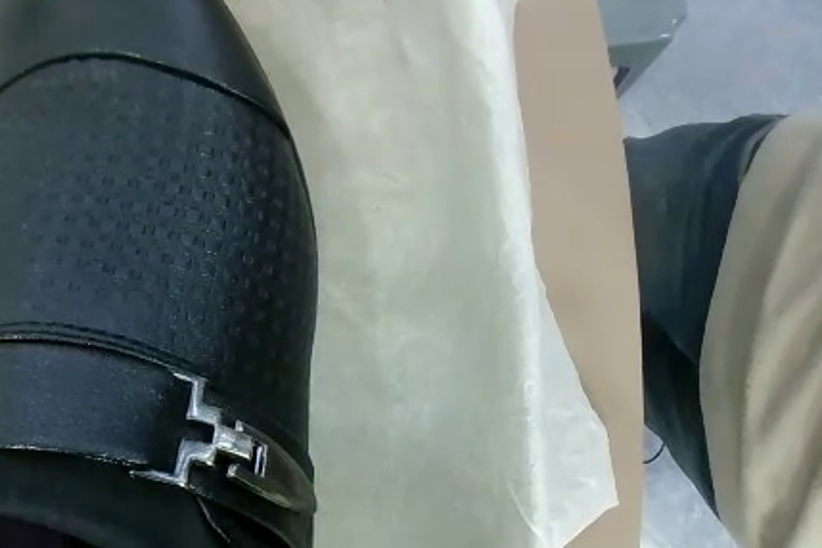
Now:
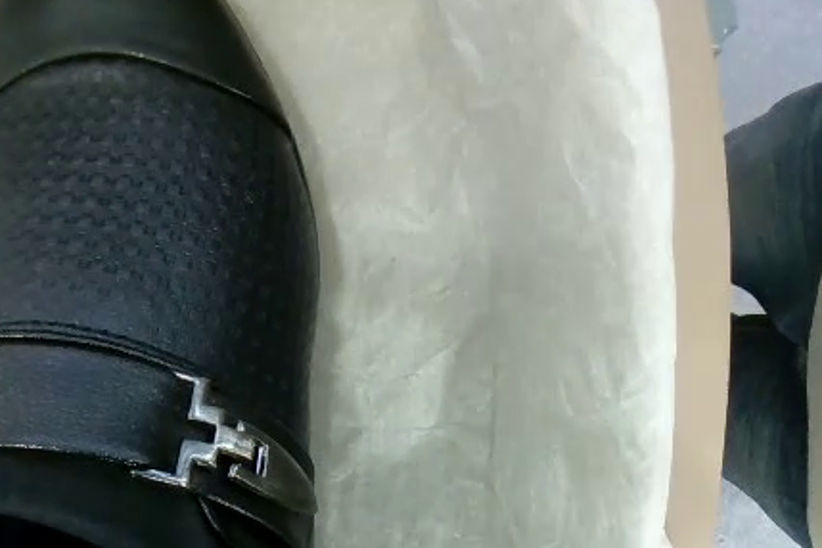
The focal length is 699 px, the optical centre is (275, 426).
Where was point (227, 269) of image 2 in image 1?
moved
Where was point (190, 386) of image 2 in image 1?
moved
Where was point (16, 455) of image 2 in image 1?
on the gripper
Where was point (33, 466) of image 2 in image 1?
on the gripper
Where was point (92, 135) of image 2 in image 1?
moved
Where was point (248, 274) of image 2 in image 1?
on the gripper
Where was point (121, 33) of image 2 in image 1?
moved
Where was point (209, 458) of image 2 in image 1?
moved
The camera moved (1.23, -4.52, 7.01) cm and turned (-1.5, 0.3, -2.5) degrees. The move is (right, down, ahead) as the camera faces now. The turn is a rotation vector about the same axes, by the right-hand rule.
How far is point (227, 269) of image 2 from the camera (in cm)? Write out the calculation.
In image 1: it moved, so can't triangulate
Depth ≈ 11.5 cm
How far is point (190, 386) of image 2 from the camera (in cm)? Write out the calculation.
In image 1: it moved, so can't triangulate
Depth ≈ 10.5 cm
